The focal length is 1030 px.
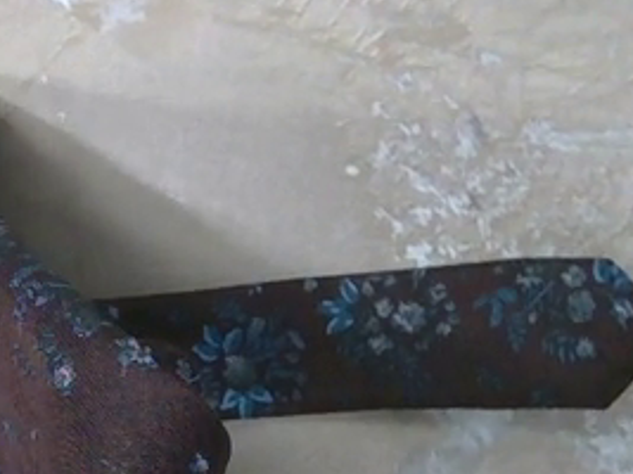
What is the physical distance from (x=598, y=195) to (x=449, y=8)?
2.27 inches

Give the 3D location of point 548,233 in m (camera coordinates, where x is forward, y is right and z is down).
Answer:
(0.255, 0.053, 0.000)

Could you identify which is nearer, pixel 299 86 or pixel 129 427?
pixel 129 427

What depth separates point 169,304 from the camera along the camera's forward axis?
264mm

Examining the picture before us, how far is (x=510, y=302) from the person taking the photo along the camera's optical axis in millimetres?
247

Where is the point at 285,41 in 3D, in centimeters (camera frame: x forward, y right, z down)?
(27.4, -0.9, -5.0)

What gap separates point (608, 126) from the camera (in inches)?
10.05

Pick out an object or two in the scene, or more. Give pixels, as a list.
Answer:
- tie (32, 392)

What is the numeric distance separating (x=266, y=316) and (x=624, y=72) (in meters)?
0.099

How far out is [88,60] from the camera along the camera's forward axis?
0.936 feet

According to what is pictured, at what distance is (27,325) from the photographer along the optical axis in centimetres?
14.2

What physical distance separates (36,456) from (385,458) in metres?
0.138

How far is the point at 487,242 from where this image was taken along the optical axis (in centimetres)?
25.8

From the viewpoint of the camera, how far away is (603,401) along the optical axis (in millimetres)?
243

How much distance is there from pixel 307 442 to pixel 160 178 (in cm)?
8.0

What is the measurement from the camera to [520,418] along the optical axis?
25.2 cm

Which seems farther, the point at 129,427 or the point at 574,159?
the point at 574,159

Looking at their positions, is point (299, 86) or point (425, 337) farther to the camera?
point (299, 86)
